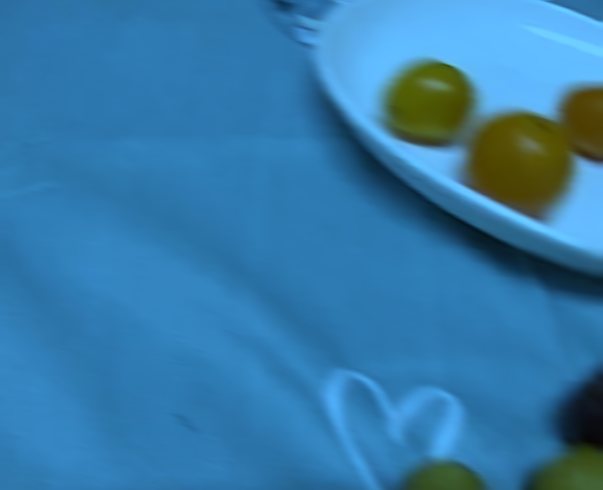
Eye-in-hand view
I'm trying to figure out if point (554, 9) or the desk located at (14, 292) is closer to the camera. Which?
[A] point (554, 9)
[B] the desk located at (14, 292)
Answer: B
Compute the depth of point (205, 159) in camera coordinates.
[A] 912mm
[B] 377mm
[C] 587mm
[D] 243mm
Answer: D
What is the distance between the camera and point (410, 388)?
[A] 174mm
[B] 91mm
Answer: A
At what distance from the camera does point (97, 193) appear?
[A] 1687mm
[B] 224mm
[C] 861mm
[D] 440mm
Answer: B
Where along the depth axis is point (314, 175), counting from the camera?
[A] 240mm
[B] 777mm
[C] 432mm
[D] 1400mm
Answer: A
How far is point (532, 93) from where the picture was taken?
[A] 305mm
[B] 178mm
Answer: A
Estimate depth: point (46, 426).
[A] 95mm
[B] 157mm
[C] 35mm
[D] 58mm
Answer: B
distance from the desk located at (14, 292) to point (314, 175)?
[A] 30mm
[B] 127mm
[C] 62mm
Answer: B
